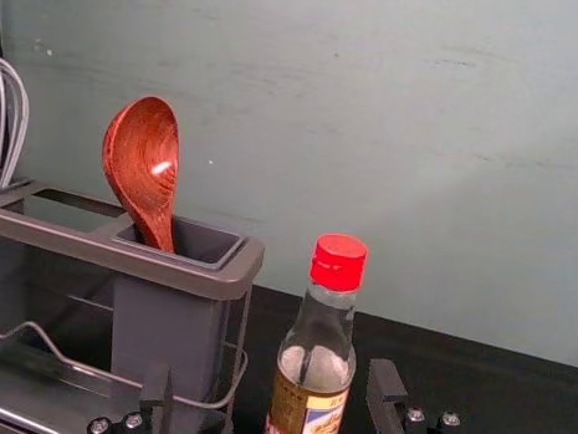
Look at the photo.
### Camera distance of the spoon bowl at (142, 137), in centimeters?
About 27.9 cm.

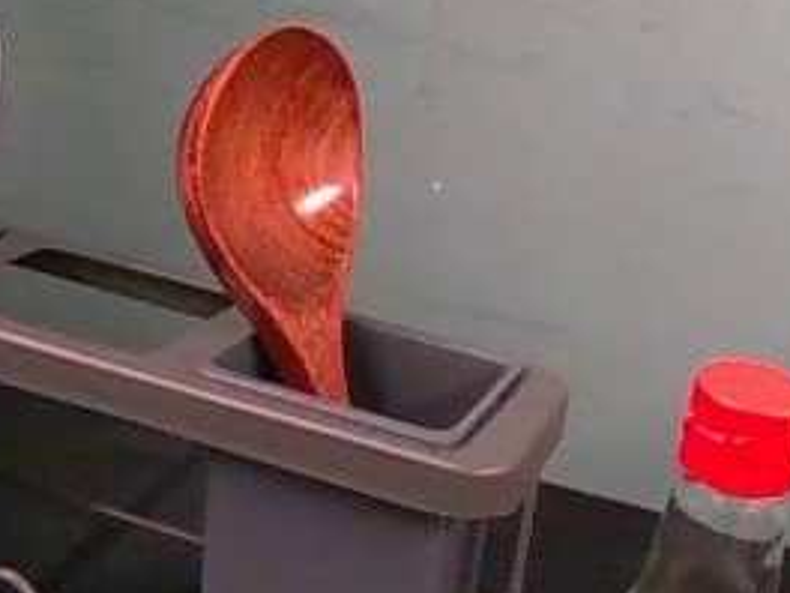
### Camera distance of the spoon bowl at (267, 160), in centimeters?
About 27.7 cm.

